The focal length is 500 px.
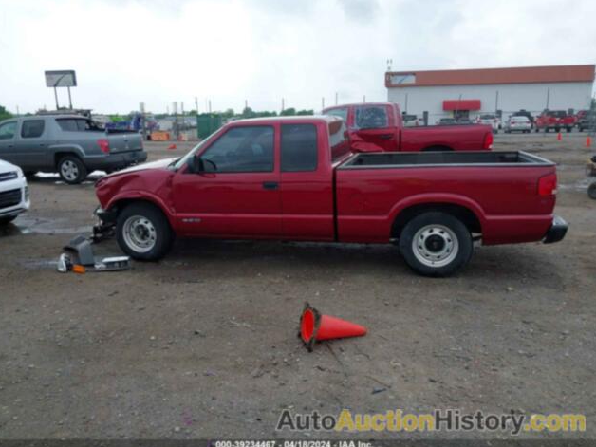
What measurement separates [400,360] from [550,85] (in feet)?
195

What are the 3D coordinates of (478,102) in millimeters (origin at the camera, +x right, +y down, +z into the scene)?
(19623, -13187, 53919)

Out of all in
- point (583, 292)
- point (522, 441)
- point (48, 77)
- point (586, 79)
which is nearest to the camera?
point (522, 441)

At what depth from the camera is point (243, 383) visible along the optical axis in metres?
3.51

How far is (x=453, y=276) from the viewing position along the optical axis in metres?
5.52

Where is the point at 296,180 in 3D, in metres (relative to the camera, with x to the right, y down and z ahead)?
(-0.02, -0.48, 5.56)

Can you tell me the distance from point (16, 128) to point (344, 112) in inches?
347

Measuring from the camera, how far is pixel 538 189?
16.5 feet

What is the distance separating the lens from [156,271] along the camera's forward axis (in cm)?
592

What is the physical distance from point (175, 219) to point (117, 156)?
311 inches

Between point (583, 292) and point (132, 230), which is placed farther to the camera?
point (132, 230)

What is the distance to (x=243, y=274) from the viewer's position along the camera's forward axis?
5.77m

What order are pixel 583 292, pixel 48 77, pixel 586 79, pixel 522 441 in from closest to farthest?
pixel 522 441 → pixel 583 292 → pixel 48 77 → pixel 586 79

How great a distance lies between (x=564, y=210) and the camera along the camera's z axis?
903 centimetres

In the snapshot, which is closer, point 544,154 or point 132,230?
point 132,230

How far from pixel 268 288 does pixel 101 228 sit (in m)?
3.00

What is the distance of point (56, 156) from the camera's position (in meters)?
13.0

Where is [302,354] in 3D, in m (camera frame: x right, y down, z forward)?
(0.03, 1.03, 3.92)

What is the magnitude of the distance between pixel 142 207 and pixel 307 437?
4.03 metres

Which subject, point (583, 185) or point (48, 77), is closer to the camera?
point (583, 185)

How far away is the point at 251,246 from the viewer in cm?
698

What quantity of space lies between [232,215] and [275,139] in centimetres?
103

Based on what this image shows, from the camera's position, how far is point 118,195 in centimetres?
613
